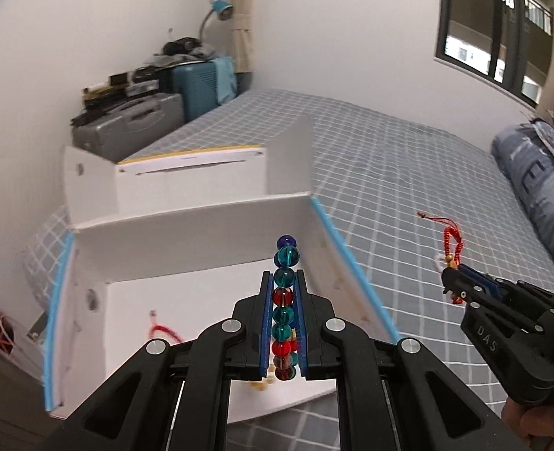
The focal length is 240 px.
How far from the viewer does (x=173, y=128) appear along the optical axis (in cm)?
89.9

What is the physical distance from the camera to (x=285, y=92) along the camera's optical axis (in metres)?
1.163

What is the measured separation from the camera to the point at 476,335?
9.1cm

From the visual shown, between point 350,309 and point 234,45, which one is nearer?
point 350,309

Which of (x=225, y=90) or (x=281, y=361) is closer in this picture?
(x=281, y=361)

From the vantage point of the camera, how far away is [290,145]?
15.56 inches

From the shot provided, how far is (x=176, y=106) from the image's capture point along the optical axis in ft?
2.831

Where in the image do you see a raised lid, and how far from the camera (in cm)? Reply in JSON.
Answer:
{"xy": [189, 176], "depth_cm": 48.7}

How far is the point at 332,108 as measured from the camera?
3.450 ft

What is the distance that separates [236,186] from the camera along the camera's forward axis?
1.704 ft

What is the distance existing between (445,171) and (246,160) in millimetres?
771

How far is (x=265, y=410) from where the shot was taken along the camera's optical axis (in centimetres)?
22.0

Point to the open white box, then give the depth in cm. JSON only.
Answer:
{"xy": [189, 239], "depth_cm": 31.2}

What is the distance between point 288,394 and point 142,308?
22.9 cm

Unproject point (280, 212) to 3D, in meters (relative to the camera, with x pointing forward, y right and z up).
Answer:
(0.328, 0.004, 0.018)

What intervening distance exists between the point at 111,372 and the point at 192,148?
2.185 ft

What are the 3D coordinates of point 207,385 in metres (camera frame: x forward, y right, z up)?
(0.049, -0.017, -0.039)

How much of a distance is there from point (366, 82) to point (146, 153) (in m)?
1.055

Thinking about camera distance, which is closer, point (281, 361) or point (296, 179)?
point (281, 361)
